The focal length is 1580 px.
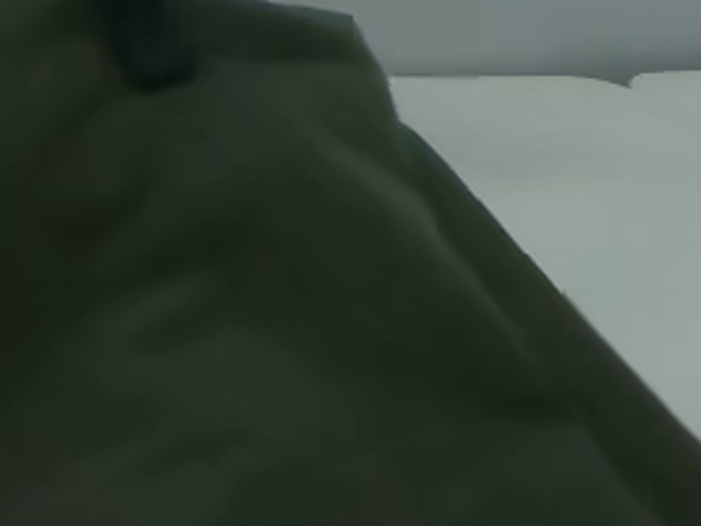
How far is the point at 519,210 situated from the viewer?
671mm

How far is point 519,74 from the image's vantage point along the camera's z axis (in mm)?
897

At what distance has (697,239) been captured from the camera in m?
0.653

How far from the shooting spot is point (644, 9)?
0.909 meters

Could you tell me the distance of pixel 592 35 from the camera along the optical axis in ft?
2.969

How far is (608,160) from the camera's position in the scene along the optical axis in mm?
747

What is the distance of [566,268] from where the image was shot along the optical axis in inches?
24.07
